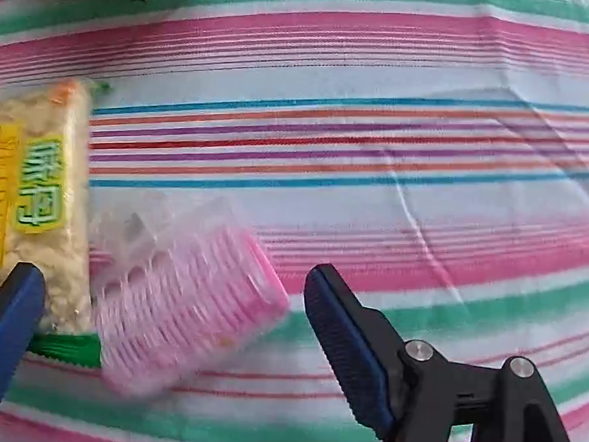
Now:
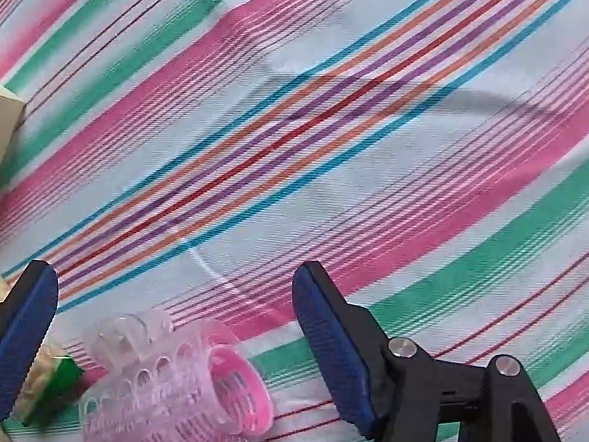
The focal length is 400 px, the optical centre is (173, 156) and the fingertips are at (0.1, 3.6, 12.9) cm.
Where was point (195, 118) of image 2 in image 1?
[437, 76]
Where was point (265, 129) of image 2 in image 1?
[489, 122]
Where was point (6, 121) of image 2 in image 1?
out of view
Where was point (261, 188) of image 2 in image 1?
[471, 165]
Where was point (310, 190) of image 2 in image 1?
[502, 187]
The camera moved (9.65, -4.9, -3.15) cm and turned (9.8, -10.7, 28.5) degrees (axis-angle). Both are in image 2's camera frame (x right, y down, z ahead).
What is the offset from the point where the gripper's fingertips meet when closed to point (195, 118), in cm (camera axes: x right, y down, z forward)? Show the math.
Match in image 1: (437, 76)
Lens distortion: too large to triangulate
Depth by eye ~ 15.0 cm
Right of the camera = (x - centre x) * depth / focal length = (195 - 173) * 15.0 / 400 = 0.8 cm
Down from the camera = (y - centre y) * depth / focal length = (118 - 156) * 15.0 / 400 = -1.4 cm
From the fingertips = (right, down, depth) - fingertips = (0.8, -1.4, 15.0) - (0.1, 3.6, 12.9) = (0.7, -5.0, 2.1) cm
Would the fingertips close on that exact spot? no
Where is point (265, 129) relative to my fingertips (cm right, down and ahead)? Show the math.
Match in image 1: (489, 122)
Lens distortion: too large to triangulate
Depth by eye ~ 13.5 cm
Right of the camera = (x - centre x) * depth / focal length = (265 - 173) * 13.5 / 400 = 3.1 cm
Down from the camera = (y - centre y) * depth / focal length = (129 - 156) * 13.5 / 400 = -0.9 cm
From the fingertips = (right, down, depth) - fingertips = (3.1, -0.9, 13.5) - (0.1, 3.6, 12.9) = (3.0, -4.5, 0.6) cm
Would the fingertips close on that exact spot? no
